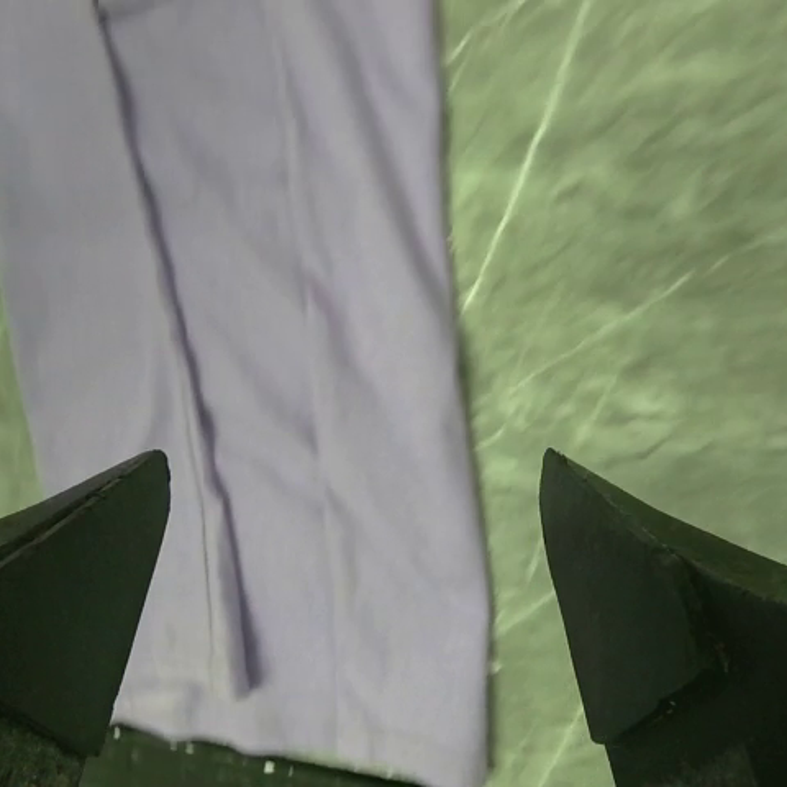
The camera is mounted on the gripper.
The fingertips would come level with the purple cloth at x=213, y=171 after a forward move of 21.9 cm.
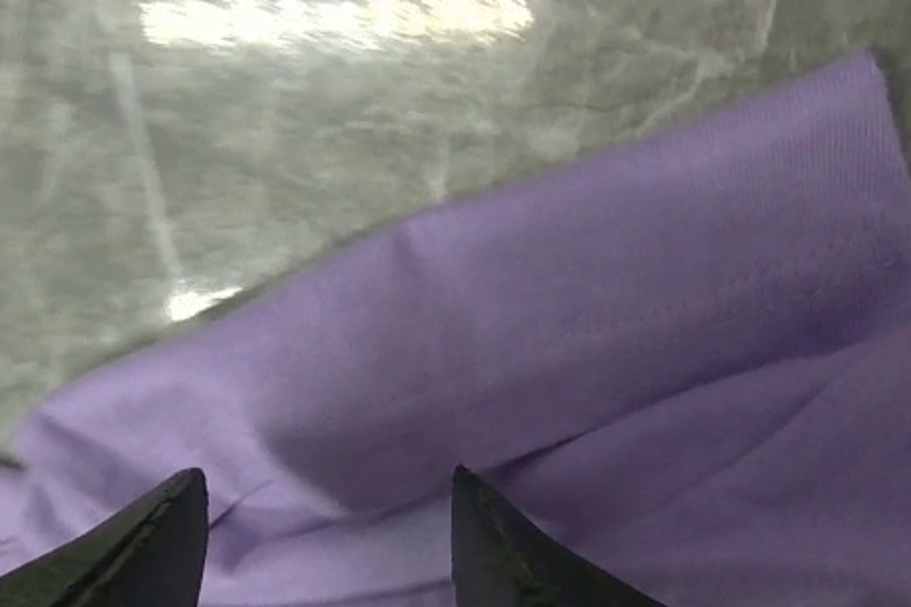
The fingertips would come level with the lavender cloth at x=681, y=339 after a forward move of 1.4 cm.
